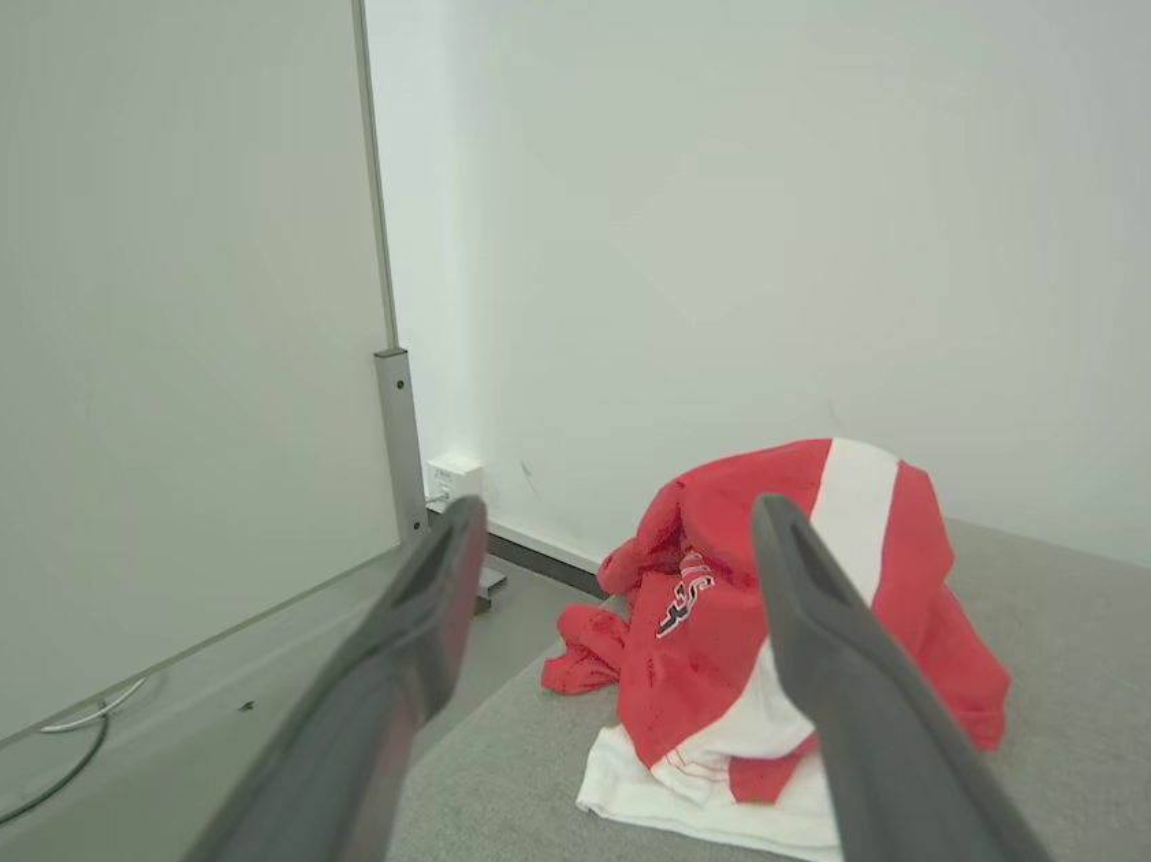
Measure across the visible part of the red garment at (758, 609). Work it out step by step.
Physical size ≈ 14.9 cm
Edges: (722, 459), (796, 764)
Size in the image = √((796 − 722)² + (764 − 459)²) = 314 px
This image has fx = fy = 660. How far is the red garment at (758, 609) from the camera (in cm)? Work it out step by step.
Distance = focal length × physical size ÷ size in the image = 660 × 14.9 ÷ 314 = 31.3 cm
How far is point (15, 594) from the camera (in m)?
0.611
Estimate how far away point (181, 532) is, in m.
0.722
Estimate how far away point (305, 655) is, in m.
0.903
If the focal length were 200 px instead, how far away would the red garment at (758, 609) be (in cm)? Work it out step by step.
Distance = focal length × physical size ÷ size in the image = 200 × 14.9 ÷ 314 = 9.5 cm
